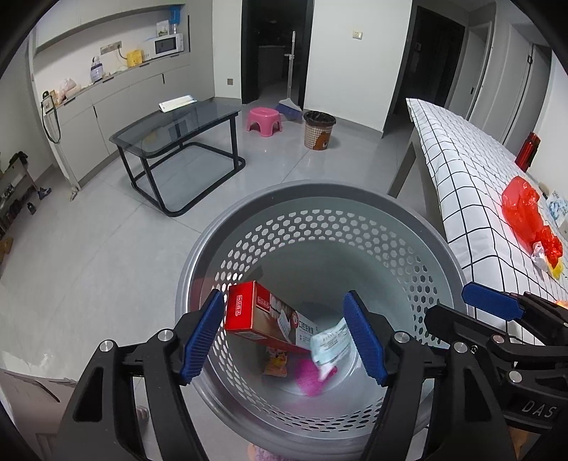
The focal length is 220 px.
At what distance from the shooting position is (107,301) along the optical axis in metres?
0.79

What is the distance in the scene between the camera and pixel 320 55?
5.278 feet

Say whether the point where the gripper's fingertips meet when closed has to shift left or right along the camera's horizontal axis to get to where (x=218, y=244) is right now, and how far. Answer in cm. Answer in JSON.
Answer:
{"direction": "left", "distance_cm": 6.1}

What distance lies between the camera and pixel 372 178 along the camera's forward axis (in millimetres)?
1497

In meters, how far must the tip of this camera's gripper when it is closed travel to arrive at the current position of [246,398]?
0.10

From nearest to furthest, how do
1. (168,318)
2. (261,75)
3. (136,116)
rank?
(168,318) < (136,116) < (261,75)

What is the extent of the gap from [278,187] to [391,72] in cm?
221.0

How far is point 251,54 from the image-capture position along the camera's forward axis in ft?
6.27

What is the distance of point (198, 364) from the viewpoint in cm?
7.2

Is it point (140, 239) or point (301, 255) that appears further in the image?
point (140, 239)

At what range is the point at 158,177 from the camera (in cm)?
137.4

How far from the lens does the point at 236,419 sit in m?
0.10

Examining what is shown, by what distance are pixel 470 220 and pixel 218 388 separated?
0.33 metres

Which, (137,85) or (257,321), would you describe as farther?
(137,85)

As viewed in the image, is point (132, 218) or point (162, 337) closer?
point (162, 337)

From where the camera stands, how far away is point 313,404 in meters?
0.27

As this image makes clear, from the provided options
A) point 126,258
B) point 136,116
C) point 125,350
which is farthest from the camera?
point 136,116

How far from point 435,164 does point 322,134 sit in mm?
1380

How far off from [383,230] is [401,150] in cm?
215.4

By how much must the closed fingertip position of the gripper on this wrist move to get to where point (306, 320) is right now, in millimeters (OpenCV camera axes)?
(34, 97, 198)

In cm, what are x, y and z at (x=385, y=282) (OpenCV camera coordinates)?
(14.2, 6.4, 27.8)

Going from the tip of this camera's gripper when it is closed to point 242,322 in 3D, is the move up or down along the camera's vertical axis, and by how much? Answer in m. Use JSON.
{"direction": "down", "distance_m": 0.048}

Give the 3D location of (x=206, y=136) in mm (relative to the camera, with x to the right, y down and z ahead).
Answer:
(-718, -920, 1746)

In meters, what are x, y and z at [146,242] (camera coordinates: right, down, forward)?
(-0.763, 0.027, 1.026)

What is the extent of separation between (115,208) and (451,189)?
1.71 meters

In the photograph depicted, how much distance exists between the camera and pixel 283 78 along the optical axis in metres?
2.80

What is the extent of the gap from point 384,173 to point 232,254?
5.494ft
